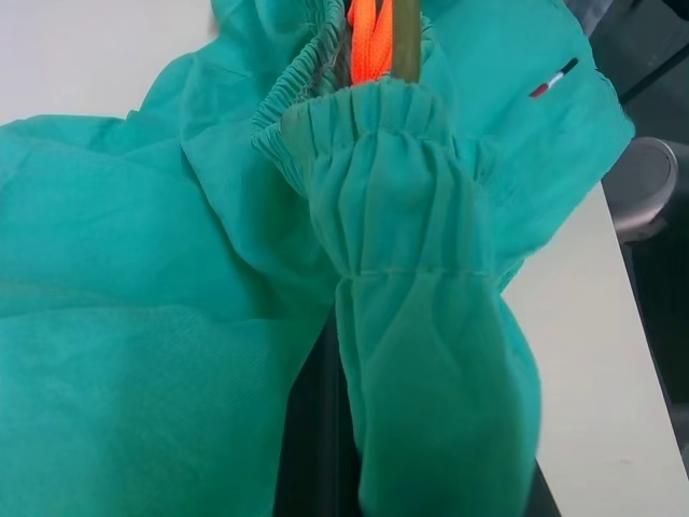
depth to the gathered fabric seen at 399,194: 2.7in
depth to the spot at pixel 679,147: 13.4in
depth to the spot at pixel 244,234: 5.4in
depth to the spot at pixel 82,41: 8.9in
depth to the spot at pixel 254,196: 5.5in
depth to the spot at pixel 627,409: 6.4in
